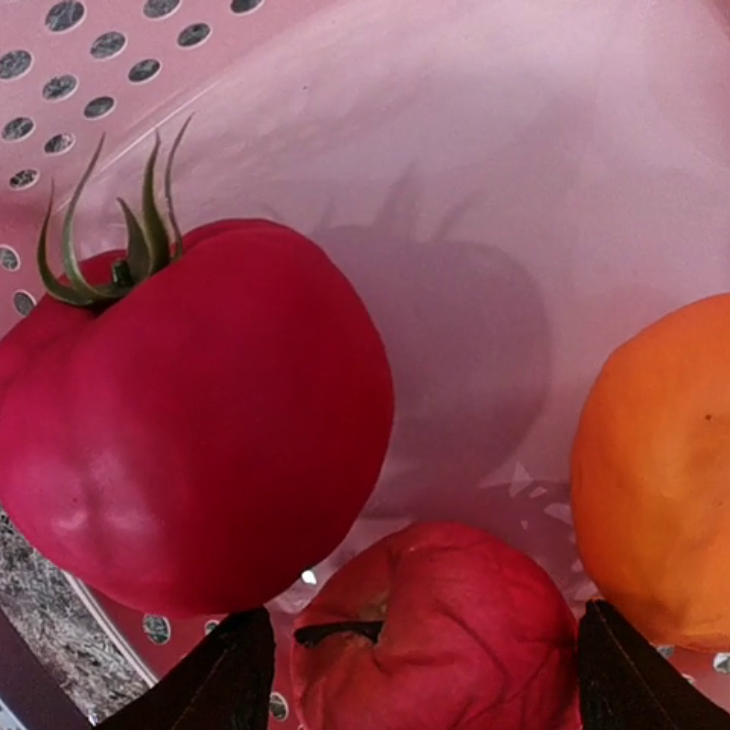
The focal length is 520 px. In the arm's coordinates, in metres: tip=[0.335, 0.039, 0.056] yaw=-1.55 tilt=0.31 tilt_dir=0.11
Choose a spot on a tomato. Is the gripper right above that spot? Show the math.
Tomato: pixel (186, 426)
Where the gripper would land: (426, 630)
Gap right in the picture ≈ -0.030 m
Gap up in the picture ≈ 0.049 m
Picture right, in the arm's axes = (cos(yaw), sin(yaw)) = (cos(-1.55), sin(-1.55)) = (0.021, -1.000)
Picture up, in the arm's axes = (-sin(yaw), cos(yaw)) = (1.000, 0.021)
Move = gap right × picture right + gap up × picture up = -0.030 × (0.021, -1.000) + 0.049 × (1.000, 0.021) = (0.048, 0.031) m
Target = tip + move = (0.335, 0.039) + (0.048, 0.031) = (0.383, 0.070) m
Distance to move = √(0.048² + 0.031²) = 0.057 m
Lined up (within 0.02 m)? 0.057 ≥ 0.02, so no
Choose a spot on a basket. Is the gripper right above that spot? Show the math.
Basket: pixel (526, 175)
Where the gripper would land: (426, 630)
Gap right in the picture ≈ 0.025 m
Gap up in the picture ≈ 0.094 m
Picture right, in the arm's axes = (cos(yaw), sin(yaw)) = (cos(-1.55), sin(-1.55)) = (0.021, -1.000)
Picture up, in the arm's axes = (-sin(yaw), cos(yaw)) = (1.000, 0.021)
Move = gap right × picture right + gap up × picture up = 0.025 × (0.021, -1.000) + 0.094 × (1.000, 0.021) = (0.095, -0.023) m
Target = tip + move = (0.335, 0.039) + (0.095, -0.023) = (0.430, 0.016) m
Distance to move = √(0.095² + (-0.023)²) = 0.098 m
Lined up (within 0.02 m)? 0.098 ≥ 0.02, so no
